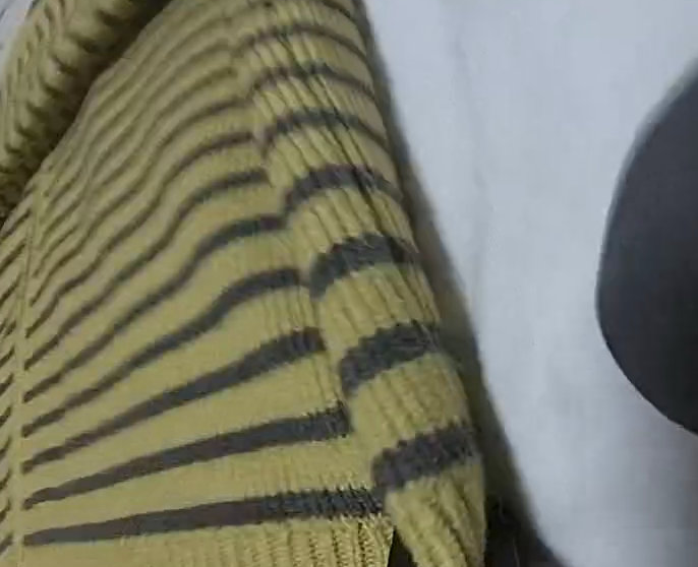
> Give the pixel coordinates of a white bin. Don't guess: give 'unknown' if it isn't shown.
unknown
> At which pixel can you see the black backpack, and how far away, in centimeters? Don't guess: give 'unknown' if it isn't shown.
unknown
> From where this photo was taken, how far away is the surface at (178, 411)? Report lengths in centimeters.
around 16.3cm
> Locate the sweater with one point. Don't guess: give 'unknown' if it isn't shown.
(172, 331)
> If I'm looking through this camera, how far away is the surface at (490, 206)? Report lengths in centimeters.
around 13.2cm
